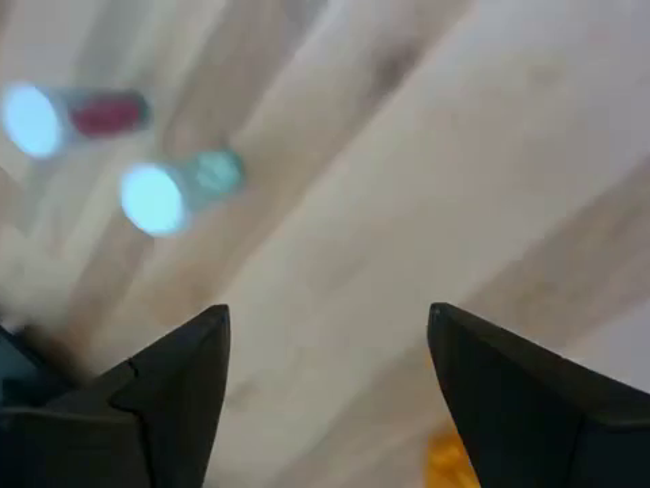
Which horizontal and vertical shift centers the end effector on the white cap seen at (153, 198)? Use a full sentence.
=> For the TCP to aim directly at the white cap seen at (153, 198), the required in-plane correction is 60 mm to the left and 18 mm up.
Still short of the white cap seen at (153, 198) after the jaws advance 80 mm straight ahead? (Y/N)
=> N
